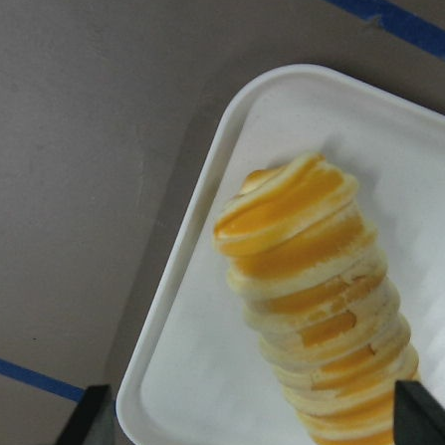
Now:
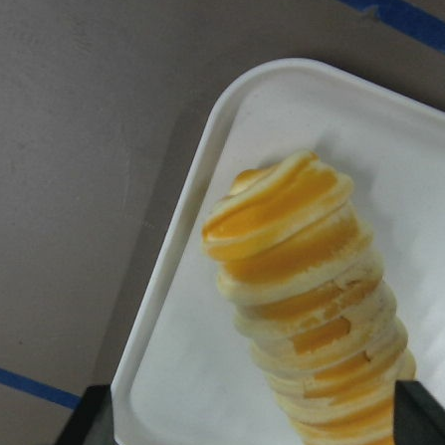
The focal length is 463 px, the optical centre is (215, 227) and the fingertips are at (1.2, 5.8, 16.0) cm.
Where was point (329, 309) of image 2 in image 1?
[335, 302]
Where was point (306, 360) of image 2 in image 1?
[314, 353]
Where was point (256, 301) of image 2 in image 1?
[265, 295]
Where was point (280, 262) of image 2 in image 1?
[288, 257]
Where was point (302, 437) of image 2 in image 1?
[308, 429]
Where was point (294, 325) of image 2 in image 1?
[302, 318]
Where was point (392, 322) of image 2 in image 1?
[396, 316]
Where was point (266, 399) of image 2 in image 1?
[274, 392]
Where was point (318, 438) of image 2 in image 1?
[324, 430]
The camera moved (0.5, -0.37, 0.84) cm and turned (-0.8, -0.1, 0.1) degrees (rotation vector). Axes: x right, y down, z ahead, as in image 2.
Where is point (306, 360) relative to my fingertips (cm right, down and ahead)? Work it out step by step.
Same point in image 1: (314, 353)
Lens distortion: small
With the camera's turn undone = (314, 353) rotated by (0.8, 0.1, -0.1) degrees = (315, 346)
Disparity in y = 346 - 360 = -14 px
Pixels from centre = 346 - 227 = 119 px
Depth = (focal length * move down - pixels from centre * move ahead) / disparity = (463 * (-0.37) - 119 * 0.84) / (-14) = (-171.31 - 99.96) / (-14) = -271.27 / (-14) = 19.4 cm
Right of the camera = (x - centre x) * depth / focal length = (306 - 215) * 19.4 / 463 = 3.8 cm
Down from the camera = (y - centre y) * depth / focal length = (360 - 227) * 19.4 / 463 = 5.6 cm
Offset = (right, down, depth) - fingertips = (3.8, 5.6, 19.4) - (1.2, 5.8, 16.0) = (2.6, -0.2, 3.4) cm
Between the fingers? no
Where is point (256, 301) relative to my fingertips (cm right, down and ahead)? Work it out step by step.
Same point in image 1: (265, 295)
Lens distortion: small
With the camera's turn undone = (265, 295) rotated by (0.8, 0.1, -0.1) degrees = (266, 288)
Disparity in y = 288 - 301 = -13 px
Pixels from centre = 288 - 227 = 61 px
Depth = (focal length * move down - pixels from centre * move ahead) / disparity = (463 * (-0.37) - 61 * 0.84) / (-13) = (-171.31 - 51.24) / (-13) = -222.55 / (-13) = 17.1 cm
Right of the camera = (x - centre x) * depth / focal length = (256 - 215) * 17.1 / 463 = 1.5 cm
Down from the camera = (y - centre y) * depth / focal length = (301 - 227) * 17.1 / 463 = 2.7 cm
Offset = (right, down, depth) - fingertips = (1.5, 2.7, 17.1) - (1.2, 5.8, 16.0) = (0.3, -3.1, 1.1) cm
Between the fingers? no
